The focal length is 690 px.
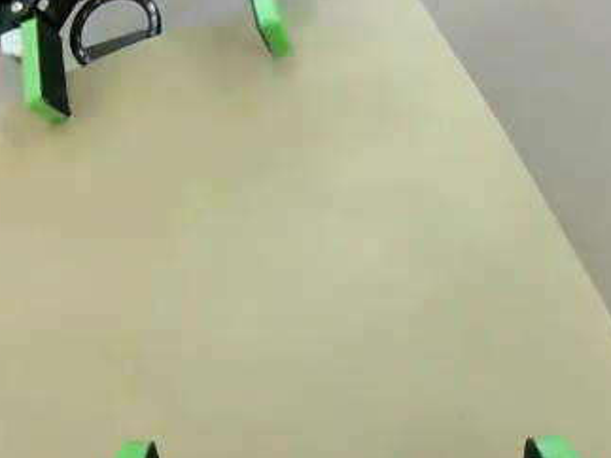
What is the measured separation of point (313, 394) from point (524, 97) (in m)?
0.241

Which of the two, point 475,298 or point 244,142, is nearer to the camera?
point 475,298

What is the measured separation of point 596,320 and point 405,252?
5.0 cm

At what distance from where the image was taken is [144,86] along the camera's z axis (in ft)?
0.860

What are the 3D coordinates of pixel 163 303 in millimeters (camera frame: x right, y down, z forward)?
(-37, 19, 173)

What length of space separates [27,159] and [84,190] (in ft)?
0.181

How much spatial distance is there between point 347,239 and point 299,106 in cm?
5.6

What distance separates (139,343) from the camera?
0.546ft

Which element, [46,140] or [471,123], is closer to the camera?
[471,123]

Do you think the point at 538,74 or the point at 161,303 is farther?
the point at 538,74

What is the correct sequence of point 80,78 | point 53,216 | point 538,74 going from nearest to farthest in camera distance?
point 53,216 → point 80,78 → point 538,74

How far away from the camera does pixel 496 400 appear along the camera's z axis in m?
0.143

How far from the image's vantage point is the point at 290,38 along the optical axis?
0.253 meters

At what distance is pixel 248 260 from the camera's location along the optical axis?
17.8 cm

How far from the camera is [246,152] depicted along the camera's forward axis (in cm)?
20.4

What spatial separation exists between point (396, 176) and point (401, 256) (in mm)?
27

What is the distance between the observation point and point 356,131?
202mm

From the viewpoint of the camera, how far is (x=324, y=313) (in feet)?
0.538

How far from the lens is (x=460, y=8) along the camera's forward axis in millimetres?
394

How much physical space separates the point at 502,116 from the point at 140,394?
9.55 inches

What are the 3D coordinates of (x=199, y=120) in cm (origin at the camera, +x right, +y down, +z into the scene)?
(-3.4, -3.5, 21.8)

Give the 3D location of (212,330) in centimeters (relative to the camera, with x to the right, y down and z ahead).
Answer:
(-2.3, 2.5, 16.6)

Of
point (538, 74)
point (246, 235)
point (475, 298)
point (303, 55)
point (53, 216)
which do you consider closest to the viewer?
point (475, 298)
